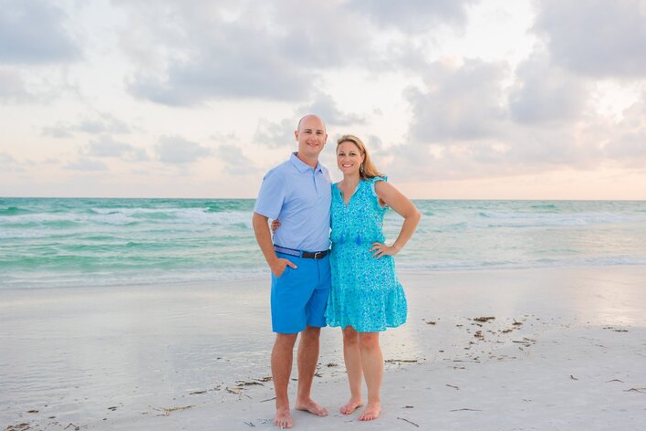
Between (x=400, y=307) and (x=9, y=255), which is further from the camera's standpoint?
(x=9, y=255)

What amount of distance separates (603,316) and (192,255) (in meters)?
11.3

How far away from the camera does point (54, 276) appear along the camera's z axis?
38.9 ft

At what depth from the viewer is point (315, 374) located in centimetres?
489

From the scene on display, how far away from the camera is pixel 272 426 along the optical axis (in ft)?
12.1

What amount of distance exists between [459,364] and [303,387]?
1.67 metres

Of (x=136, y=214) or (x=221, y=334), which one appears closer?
(x=221, y=334)

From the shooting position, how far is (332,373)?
4.95 meters

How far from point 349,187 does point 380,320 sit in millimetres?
922

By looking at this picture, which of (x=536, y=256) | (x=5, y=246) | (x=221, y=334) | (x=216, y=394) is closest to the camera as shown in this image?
(x=216, y=394)

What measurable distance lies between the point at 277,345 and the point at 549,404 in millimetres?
1888

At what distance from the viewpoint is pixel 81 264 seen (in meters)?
13.9

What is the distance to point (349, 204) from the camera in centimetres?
380

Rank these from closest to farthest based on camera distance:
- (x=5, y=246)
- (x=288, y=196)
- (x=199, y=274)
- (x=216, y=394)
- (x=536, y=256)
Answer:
(x=288, y=196)
(x=216, y=394)
(x=199, y=274)
(x=536, y=256)
(x=5, y=246)

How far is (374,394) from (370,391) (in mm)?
37

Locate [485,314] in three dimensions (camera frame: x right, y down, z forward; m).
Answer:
(2.12, 1.29, 7.32)

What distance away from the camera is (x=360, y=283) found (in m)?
3.76

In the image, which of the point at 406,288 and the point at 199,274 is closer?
the point at 406,288

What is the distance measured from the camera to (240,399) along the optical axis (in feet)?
14.1

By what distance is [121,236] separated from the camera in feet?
72.0

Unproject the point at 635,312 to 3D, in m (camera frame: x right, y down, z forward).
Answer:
(4.12, 1.28, 7.37)

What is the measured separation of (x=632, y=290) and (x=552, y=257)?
587 cm

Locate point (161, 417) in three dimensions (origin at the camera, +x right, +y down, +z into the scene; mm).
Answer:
(-1112, 1389, 3923)
